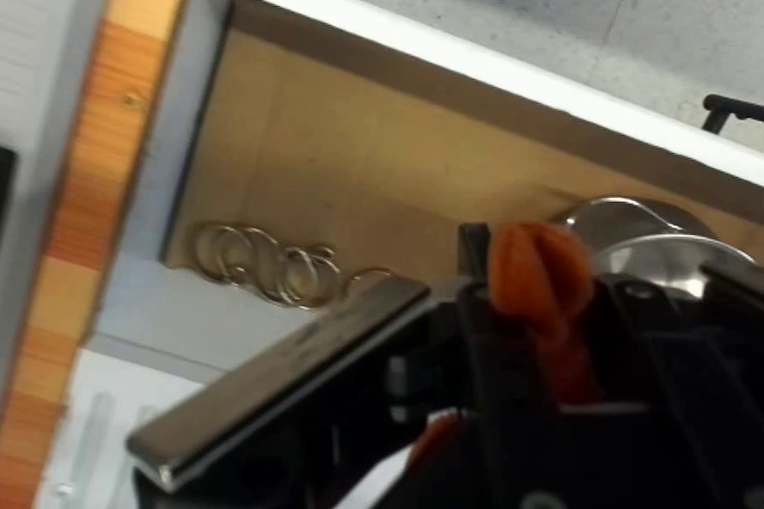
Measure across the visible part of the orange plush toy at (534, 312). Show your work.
True size: about 1.7 cm
Edges: (497, 313), (586, 311)
Apparent size = sqrt((586 - 497)^2 + (313 - 311)^2) = 89 px
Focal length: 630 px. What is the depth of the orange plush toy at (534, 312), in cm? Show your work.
Distance = focal length * true size / apparent size = 630 * 1.7 / 89 = 12.0 cm
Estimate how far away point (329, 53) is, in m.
0.297
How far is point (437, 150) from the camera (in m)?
0.314
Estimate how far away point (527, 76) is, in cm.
22.8
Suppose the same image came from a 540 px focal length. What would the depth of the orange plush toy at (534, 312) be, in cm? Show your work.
Distance = focal length * true size / apparent size = 540 * 1.7 / 89 = 10.3 cm
